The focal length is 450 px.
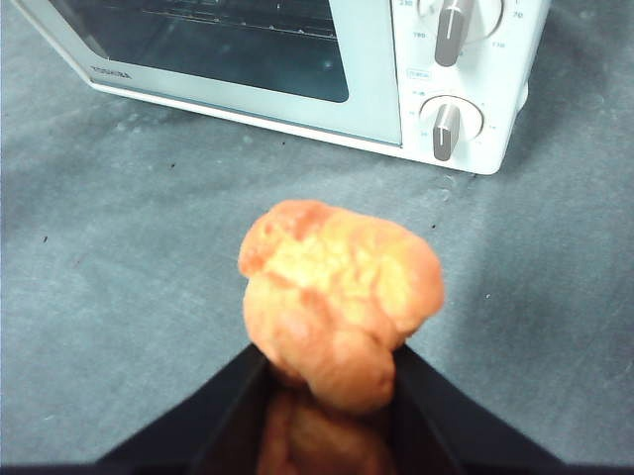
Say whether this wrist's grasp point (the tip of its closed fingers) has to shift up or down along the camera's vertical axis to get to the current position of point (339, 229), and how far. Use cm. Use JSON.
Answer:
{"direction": "up", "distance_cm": 3.1}

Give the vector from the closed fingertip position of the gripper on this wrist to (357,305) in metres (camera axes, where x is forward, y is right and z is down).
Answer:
(-0.029, 0.006, -0.015)

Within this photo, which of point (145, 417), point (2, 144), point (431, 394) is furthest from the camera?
point (2, 144)

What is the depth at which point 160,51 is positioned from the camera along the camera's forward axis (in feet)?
1.370

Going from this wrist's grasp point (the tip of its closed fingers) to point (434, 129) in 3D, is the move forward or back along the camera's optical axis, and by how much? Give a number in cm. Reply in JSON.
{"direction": "forward", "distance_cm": 12.4}

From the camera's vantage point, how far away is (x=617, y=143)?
12.60 inches

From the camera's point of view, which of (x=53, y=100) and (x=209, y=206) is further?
(x=53, y=100)

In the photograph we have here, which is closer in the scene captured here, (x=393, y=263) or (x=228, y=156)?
(x=393, y=263)

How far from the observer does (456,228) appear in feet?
1.037

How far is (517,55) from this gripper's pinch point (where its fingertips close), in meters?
0.166

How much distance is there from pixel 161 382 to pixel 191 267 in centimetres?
8.5

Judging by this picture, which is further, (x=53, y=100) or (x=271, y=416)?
(x=53, y=100)

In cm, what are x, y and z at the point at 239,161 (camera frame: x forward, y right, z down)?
(37.9, -7.3, -6.3)

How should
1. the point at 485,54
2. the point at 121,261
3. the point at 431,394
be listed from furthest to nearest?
the point at 121,261 → the point at 485,54 → the point at 431,394

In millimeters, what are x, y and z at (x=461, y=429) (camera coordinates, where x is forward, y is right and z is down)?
(74, 22, 32)

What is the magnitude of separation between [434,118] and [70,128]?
0.356m

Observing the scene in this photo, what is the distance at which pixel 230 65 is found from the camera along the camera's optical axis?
0.397m

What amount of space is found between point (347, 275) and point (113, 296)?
0.992 ft

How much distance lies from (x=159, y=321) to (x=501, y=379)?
0.236 metres

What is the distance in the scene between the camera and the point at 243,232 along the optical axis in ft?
1.142

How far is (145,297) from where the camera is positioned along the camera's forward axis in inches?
13.38

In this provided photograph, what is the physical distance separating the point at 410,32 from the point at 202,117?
0.806 ft

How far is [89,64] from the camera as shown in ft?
1.258

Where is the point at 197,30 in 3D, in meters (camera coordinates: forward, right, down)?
(0.416, -0.118, -0.191)

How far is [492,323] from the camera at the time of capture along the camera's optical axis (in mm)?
284

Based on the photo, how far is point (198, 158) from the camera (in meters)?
0.388

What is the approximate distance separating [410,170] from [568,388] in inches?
7.02
